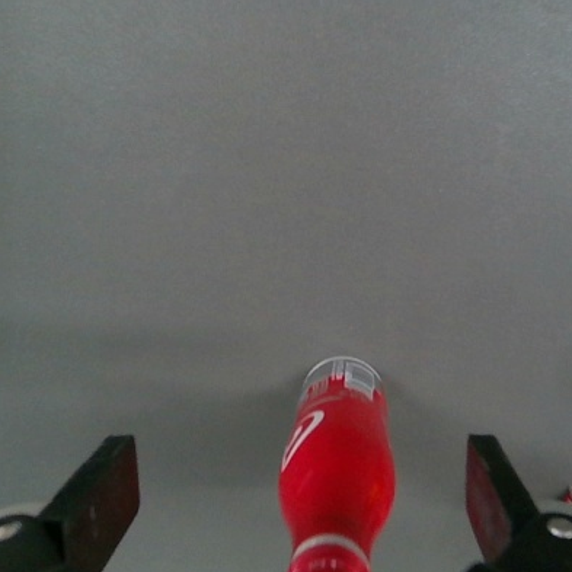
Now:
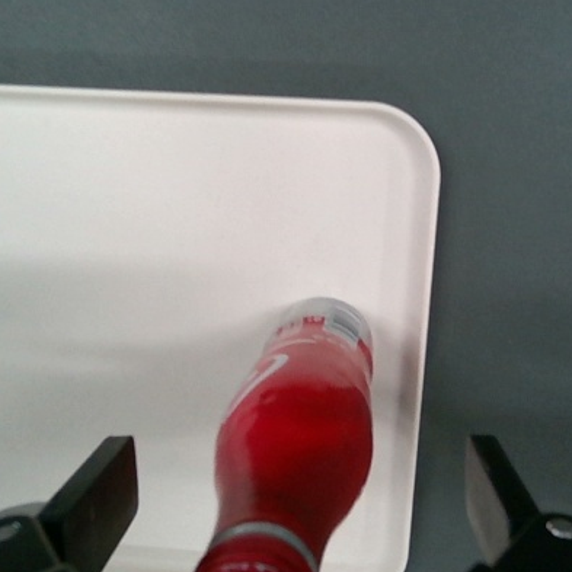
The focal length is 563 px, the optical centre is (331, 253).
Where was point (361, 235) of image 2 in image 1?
out of view
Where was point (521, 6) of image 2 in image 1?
out of view
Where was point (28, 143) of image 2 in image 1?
out of view
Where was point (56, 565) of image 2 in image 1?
on the gripper
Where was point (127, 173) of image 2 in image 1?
out of view
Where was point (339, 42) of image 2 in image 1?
out of view
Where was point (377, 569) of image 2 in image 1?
out of view
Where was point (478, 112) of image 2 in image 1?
out of view
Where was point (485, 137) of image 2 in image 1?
out of view
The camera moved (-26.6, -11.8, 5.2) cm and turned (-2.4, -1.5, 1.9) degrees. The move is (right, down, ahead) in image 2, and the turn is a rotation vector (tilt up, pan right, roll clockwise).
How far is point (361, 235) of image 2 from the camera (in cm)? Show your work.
Match in image 1: out of view, so can't triangulate
Depth by eye ≈ 28.4 cm
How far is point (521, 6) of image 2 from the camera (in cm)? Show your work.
Match in image 1: out of view, so can't triangulate
Depth by eye ≈ 26.5 cm
